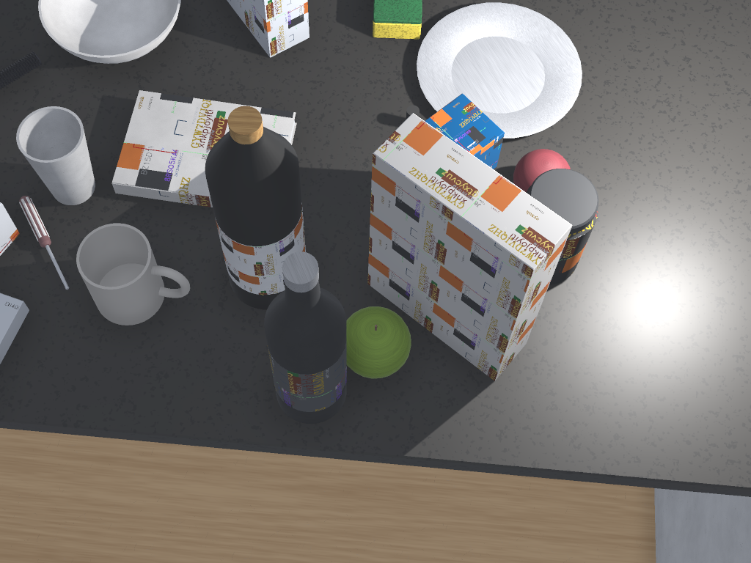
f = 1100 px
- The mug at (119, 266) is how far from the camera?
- 124 centimeters
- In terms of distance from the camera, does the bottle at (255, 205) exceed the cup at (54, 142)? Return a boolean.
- false
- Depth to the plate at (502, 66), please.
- 137 centimeters
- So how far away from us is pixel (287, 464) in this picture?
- 193 centimeters
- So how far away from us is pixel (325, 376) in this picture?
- 105 centimeters
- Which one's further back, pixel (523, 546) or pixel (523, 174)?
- pixel (523, 546)
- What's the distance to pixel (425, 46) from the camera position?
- 136 centimeters
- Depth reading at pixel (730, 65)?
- 138 centimeters
